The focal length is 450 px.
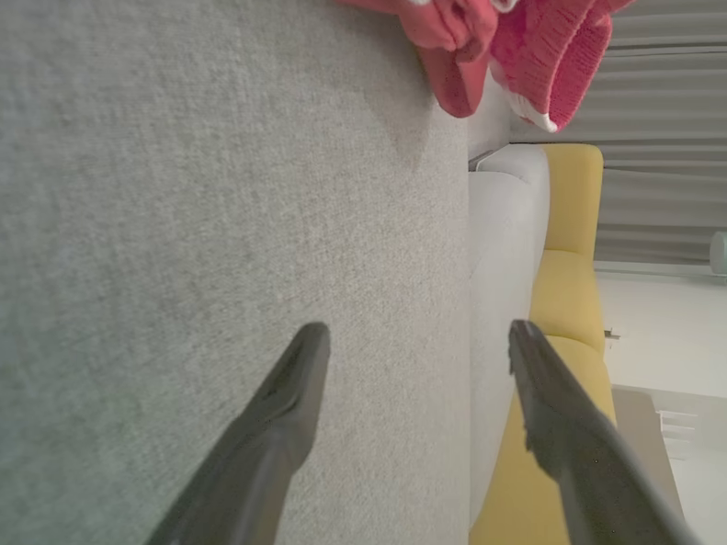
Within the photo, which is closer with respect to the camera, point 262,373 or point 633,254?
point 262,373

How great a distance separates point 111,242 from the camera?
9.6 centimetres

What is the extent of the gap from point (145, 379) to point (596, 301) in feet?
7.352

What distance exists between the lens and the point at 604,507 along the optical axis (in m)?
0.058

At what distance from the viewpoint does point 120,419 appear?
10.0 centimetres

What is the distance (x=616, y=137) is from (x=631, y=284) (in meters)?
1.144

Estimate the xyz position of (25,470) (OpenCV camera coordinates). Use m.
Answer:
(-0.062, 0.036, 0.085)

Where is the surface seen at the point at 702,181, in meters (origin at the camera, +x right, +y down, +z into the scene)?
(2.546, -0.697, 3.116)

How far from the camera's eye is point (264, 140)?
130 mm

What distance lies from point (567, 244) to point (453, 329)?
270.7cm

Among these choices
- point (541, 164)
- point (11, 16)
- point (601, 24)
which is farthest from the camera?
point (541, 164)

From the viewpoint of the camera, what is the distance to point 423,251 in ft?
0.815

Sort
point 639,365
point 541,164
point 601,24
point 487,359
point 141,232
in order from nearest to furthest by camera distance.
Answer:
point 141,232 → point 601,24 → point 487,359 → point 639,365 → point 541,164

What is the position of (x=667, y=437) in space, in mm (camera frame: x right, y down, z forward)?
(1341, 731, 1787)

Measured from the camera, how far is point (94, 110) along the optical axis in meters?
0.092

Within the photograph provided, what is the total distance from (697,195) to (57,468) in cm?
407.1

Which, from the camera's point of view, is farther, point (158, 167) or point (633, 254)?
point (633, 254)

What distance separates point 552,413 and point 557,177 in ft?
9.616

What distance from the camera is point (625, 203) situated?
3.378m

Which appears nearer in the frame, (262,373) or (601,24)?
(262,373)

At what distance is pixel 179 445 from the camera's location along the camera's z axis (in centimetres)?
11.3

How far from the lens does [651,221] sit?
10.957 ft

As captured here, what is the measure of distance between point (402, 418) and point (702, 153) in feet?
12.765
